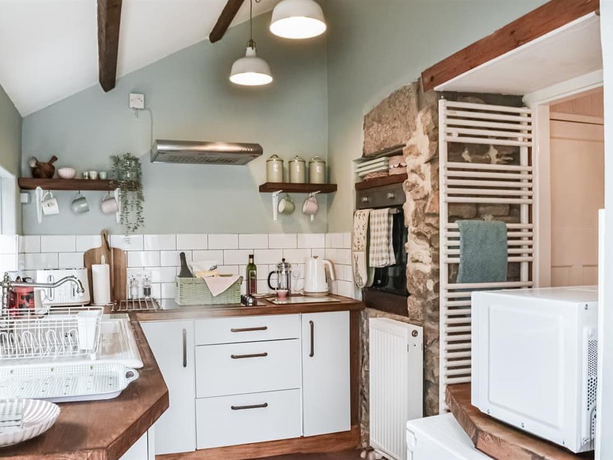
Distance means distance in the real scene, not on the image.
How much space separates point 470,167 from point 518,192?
319 mm

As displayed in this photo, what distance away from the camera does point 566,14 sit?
2028 millimetres

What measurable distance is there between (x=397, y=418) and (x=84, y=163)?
271 centimetres

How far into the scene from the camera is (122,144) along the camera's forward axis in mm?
4117

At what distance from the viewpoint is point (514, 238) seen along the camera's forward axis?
3.05m

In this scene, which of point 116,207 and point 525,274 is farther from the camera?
point 116,207

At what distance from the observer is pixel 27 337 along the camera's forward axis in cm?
222

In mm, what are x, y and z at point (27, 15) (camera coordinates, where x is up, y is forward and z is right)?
(922, 2451, -1200)

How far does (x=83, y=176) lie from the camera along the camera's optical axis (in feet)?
13.0

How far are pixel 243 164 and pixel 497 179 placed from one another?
1.90 meters

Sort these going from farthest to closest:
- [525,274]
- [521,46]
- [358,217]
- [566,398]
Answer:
1. [358,217]
2. [525,274]
3. [521,46]
4. [566,398]

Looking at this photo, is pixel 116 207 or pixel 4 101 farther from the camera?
pixel 116 207

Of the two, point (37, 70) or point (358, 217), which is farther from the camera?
point (358, 217)

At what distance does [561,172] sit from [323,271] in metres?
1.80

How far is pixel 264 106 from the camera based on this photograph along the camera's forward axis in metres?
4.46

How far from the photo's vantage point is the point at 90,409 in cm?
159

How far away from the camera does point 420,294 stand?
10.2 feet

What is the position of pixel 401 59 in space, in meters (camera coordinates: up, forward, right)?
(1.01, 3.38, 0.56)

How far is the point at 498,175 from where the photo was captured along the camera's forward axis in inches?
116

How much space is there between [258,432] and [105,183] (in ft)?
6.39

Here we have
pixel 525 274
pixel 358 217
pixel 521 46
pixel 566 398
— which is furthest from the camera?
pixel 358 217

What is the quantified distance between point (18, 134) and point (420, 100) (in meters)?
2.60

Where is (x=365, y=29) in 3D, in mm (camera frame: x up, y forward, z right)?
(1351, 3850, 399)
